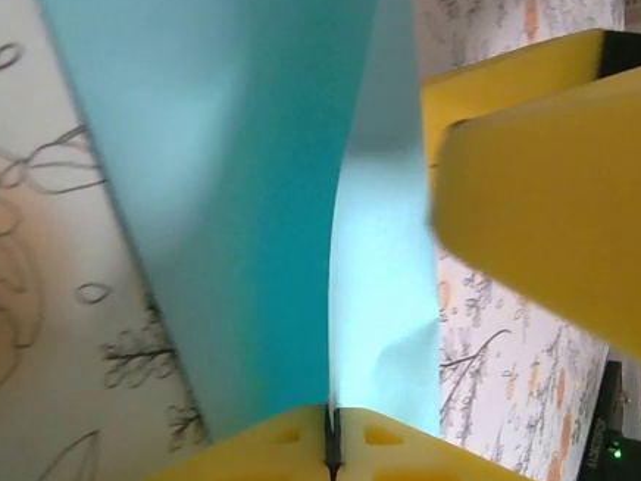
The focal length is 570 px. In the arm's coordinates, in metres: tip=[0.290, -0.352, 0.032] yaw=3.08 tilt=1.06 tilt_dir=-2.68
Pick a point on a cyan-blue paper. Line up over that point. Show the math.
Cyan-blue paper: pixel (225, 11)
Where the gripper would land: (278, 423)
Error right in the picture ~ -0.015 m
Error up in the picture ~ 0.066 m
Picture right, in the arm's axes = (cos(yaw), sin(yaw)) = (cos(3.08), sin(3.08)) = (-0.998, 0.062)
Picture up, in the arm's axes = (-sin(yaw), cos(yaw)) = (-0.062, -0.998)
Move = error right * picture right + error up * picture up = -0.015 * (-0.998, 0.062) + 0.066 * (-0.062, -0.998) = (0.011, -0.067) m
New position = tip + move = (0.290, -0.352) + (0.011, -0.067) = (0.301, -0.419) m
Length of the move = sqrt(0.011**2 + (-0.067)**2) = 0.068 m
Lined up before the move (within 0.02 m)? 0.068 >= 0.02, so no
